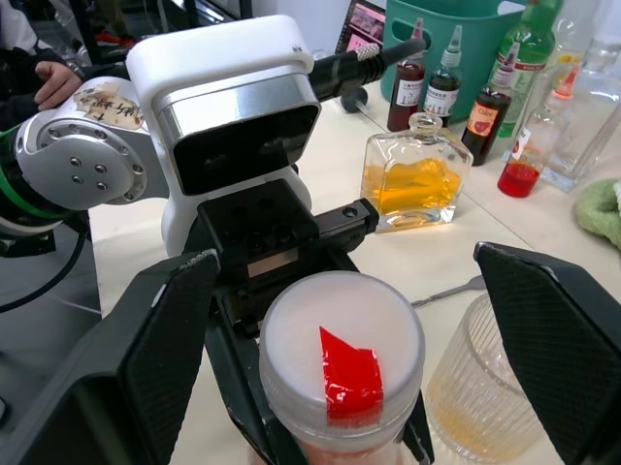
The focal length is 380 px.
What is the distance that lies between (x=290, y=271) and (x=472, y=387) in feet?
0.437

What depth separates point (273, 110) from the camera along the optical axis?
0.311 feet

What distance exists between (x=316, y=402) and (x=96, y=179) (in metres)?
0.168

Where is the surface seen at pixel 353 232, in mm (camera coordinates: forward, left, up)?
(147, -17, -2)

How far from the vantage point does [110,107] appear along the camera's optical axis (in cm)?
18.3

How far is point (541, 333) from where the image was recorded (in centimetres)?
7.4

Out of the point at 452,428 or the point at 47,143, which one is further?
the point at 452,428

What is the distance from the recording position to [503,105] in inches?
16.98

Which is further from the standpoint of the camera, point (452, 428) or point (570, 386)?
point (452, 428)

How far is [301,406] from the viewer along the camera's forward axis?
8.1cm

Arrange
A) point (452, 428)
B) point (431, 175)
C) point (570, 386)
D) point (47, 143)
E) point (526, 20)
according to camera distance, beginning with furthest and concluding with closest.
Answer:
point (526, 20) → point (431, 175) → point (452, 428) → point (47, 143) → point (570, 386)

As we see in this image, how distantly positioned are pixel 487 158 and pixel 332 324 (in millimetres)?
479

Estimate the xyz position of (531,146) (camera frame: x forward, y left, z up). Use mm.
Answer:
(408, -239, 87)

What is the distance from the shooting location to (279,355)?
0.085 meters

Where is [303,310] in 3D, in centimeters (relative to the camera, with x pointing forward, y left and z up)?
(9.4, 0.2, -2.0)

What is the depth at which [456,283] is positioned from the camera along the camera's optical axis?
34.5 centimetres

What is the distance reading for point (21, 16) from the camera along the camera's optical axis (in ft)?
3.305

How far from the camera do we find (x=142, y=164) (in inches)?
7.66

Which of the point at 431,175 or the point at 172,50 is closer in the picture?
the point at 172,50

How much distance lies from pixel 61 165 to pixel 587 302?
0.212m

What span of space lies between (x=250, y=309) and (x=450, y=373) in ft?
0.497

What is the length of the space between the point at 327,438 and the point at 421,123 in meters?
0.320

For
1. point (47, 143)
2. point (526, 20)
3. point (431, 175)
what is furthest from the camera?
point (526, 20)
